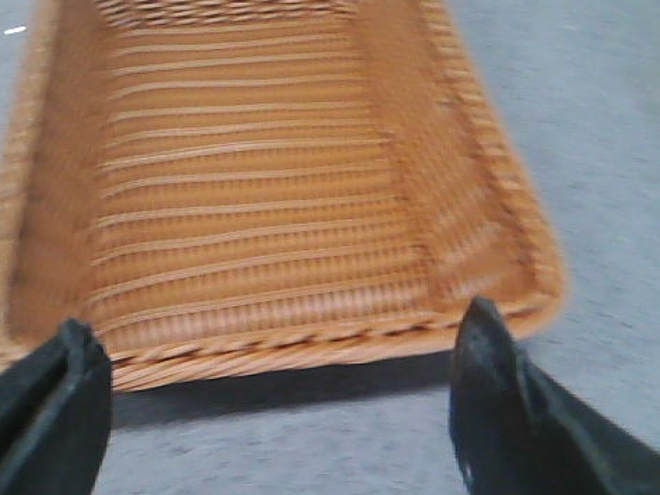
Question: Find the distance between the surface at column 249, row 478 and the camera. [cm] Leave out the unit.
Answer: 29.3

Question: How far off is the surface at column 348, row 59 from whoever took this picture (cm)? Leave out the unit.
Answer: 46.8

Question: How much is the distance from the surface at column 445, row 483 to the surface at column 348, row 59 (cm)? Leave out the unit.
Answer: 28.6

Question: How much more distant than the surface at column 185, row 330 is the surface at column 436, row 112 (cm)? Leave out the unit.
Answer: 5.7

Question: What's the range from the camera to the surface at column 270, row 457 (cm)? Leave out the unit.
Answer: 29.9

Question: Of the two, the surface at column 578, row 206 and the surface at column 445, row 483, which one is farther back?
Answer: surface at column 578, row 206

